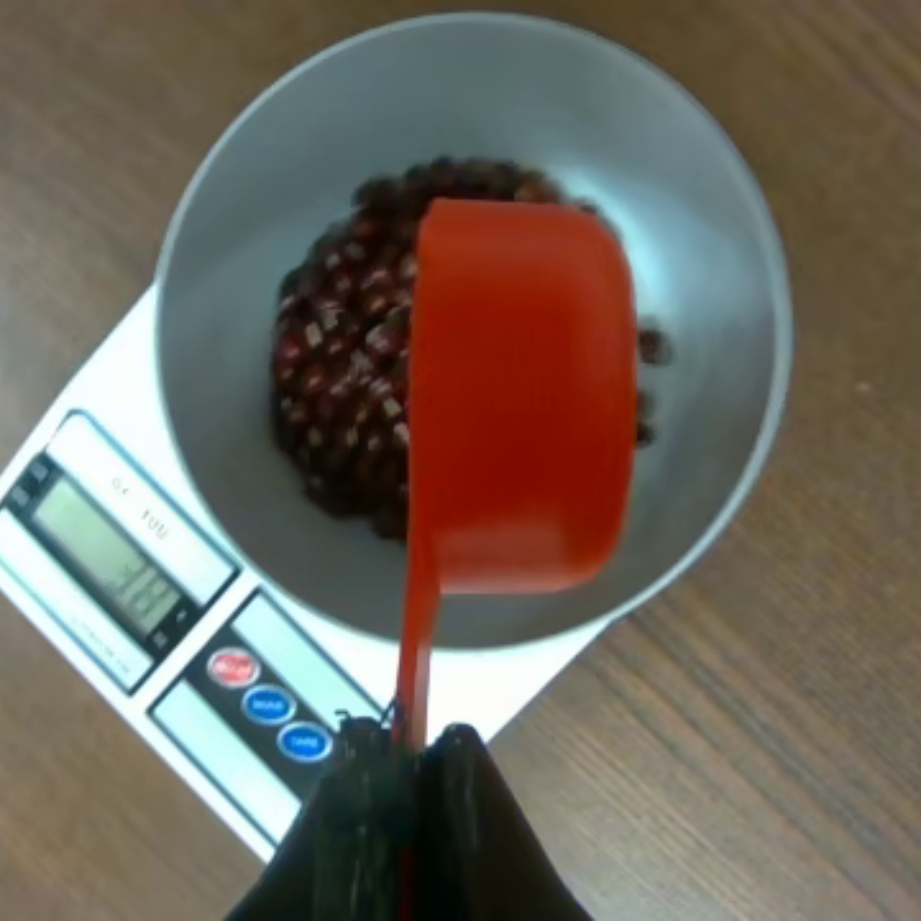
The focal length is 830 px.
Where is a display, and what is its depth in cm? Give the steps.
Pixel: (101, 548)
Endpoints: (43, 496), (161, 617)
Size in the image = √((161 − 43)² + (617 − 496)²) = 169 px
Real size ≈ 5.0 cm
Depth = focal length × real size ÷ size in the image = 830 × 5.0 ÷ 169 = 24.6 cm
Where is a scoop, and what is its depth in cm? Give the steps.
Pixel: (525, 321)
Endpoints: (410, 473), (627, 482)
Size in the image = √((627 − 410)² + (482 − 473)²) = 217 px
Real size ≈ 2.6 cm
Depth = focal length × real size ÷ size in the image = 830 × 2.6 ÷ 217 = 9.9 cm
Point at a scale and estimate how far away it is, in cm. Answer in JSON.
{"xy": [231, 674], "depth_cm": 23.5}
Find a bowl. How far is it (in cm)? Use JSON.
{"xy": [469, 85], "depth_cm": 17.0}
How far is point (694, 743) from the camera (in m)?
0.235
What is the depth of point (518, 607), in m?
0.168
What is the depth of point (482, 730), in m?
0.222
